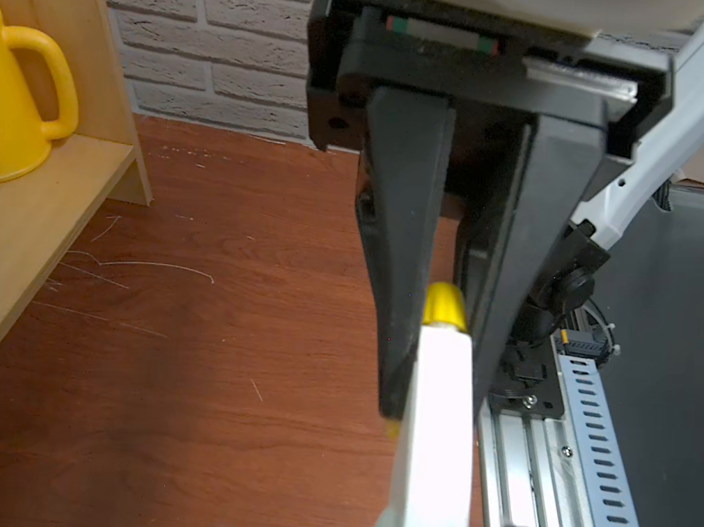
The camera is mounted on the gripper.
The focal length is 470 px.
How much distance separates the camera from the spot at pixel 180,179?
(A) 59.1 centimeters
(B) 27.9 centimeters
A
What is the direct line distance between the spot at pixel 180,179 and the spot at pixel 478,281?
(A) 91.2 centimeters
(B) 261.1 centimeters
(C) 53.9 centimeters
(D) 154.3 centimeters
C
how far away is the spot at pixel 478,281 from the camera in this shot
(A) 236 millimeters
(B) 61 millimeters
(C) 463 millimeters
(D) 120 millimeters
D
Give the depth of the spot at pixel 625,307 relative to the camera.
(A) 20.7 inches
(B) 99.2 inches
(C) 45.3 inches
A
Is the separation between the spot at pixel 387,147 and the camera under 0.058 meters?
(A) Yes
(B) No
B
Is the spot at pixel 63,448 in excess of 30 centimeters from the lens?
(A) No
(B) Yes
B
